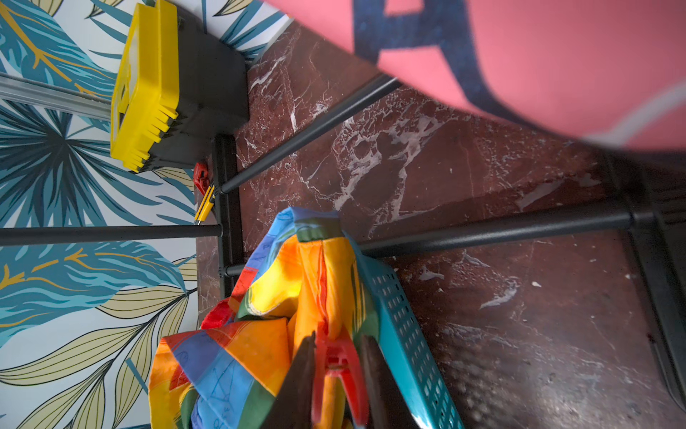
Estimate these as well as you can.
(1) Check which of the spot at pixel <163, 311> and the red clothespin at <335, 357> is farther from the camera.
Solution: the spot at pixel <163, 311>
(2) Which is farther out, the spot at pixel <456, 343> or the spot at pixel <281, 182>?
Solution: the spot at pixel <281, 182>
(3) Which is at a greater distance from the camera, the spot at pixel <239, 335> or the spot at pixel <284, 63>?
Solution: the spot at pixel <284, 63>
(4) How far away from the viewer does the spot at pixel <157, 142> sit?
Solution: 47.1 cm
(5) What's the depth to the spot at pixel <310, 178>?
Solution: 37.0 cm
